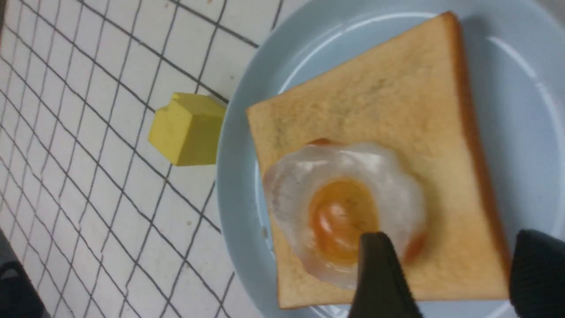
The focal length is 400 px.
Does the gap between the lens and the point at 39,257 exceed 20 centimetres?
(A) No
(B) Yes
Answer:
(B)
Is distance camera to the egg at pixel 335,199 smaller than 40 centimetres?
(A) Yes
(B) No
Answer:
(A)
Which one is more in the foreground, the point at 68,185 or the point at 144,54?
(A) the point at 68,185
(B) the point at 144,54
Answer:
(B)
From where this photo was taken, how far away is the point at 172,42?
(A) 30 centimetres
(B) 21 centimetres
Answer:
(A)
Depth to the point at 376,297, please.
(A) 8 centimetres
(B) 5 centimetres
(C) 11 centimetres
Answer:
(A)
